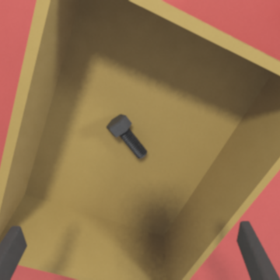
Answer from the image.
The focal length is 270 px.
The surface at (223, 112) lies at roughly twenty centimetres from the camera.
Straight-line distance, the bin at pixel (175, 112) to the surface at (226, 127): four centimetres.
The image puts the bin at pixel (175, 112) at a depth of twenty centimetres.
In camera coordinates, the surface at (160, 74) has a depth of nineteen centimetres.
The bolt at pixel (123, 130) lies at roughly nineteen centimetres from the camera.
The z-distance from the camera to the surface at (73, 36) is eighteen centimetres.
